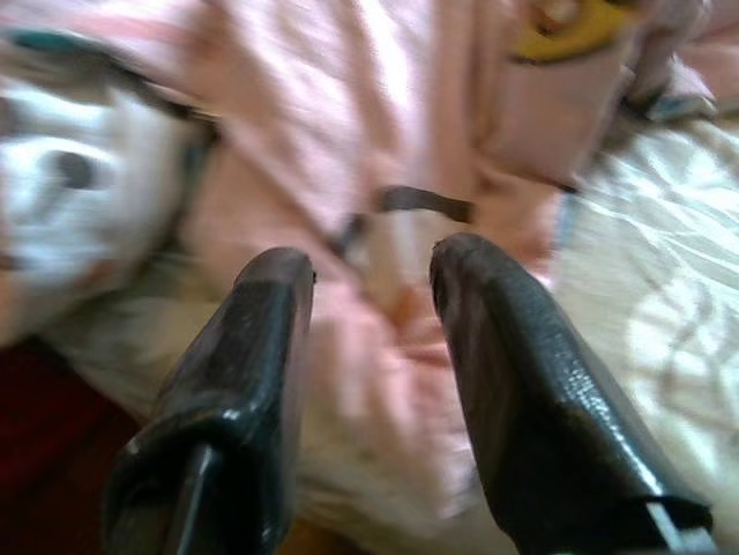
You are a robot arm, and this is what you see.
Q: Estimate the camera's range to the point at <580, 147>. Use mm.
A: 194 millimeters
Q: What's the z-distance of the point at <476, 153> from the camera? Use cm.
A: 21.0 centimeters
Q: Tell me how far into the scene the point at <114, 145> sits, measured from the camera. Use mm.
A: 197 millimeters
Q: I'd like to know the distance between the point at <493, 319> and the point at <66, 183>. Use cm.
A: 18.6 centimeters
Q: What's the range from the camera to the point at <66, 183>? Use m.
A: 0.183 meters
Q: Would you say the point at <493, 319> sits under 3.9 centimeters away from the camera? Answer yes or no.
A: no
